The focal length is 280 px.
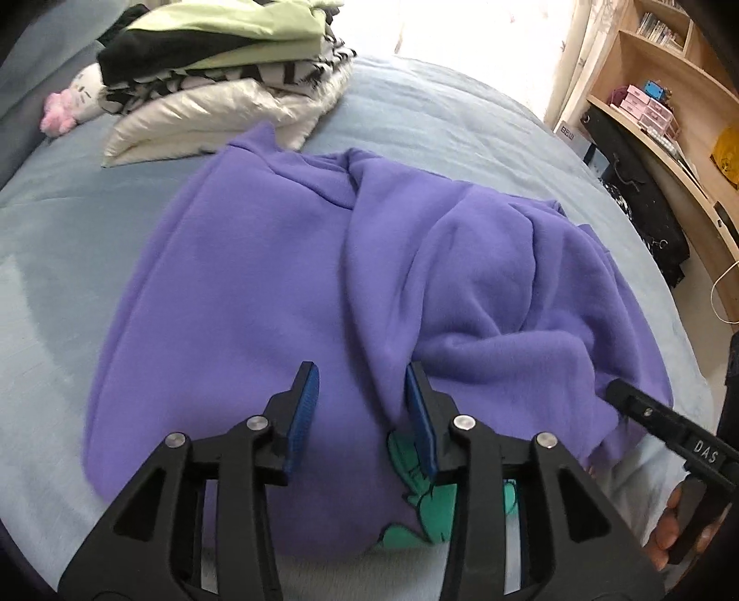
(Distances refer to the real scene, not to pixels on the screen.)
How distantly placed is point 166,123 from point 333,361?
1.000 feet

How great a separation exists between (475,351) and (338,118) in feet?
1.287

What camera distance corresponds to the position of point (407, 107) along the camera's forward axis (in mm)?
466

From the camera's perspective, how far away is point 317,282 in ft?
0.507

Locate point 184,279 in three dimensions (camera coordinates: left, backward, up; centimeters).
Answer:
(9.4, -13.0, 0.8)

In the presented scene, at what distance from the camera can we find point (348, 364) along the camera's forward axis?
132mm

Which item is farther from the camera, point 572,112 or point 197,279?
point 572,112

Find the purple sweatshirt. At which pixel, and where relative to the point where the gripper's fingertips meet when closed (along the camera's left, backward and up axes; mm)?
[286, 287], offset (40, -18, 38)

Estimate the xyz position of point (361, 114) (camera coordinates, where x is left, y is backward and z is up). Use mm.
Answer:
(0, -397, 290)

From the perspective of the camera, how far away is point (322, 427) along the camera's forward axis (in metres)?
0.112

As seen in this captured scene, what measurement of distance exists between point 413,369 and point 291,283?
80 millimetres

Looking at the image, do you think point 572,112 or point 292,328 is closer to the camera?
point 292,328

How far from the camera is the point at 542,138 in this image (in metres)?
0.613

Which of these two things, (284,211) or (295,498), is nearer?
(295,498)

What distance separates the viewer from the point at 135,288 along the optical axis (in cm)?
12.2

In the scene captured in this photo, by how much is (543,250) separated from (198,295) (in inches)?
8.23

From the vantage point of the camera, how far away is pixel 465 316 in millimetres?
136

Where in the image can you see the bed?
(69, 231)

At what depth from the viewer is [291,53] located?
0.199 meters
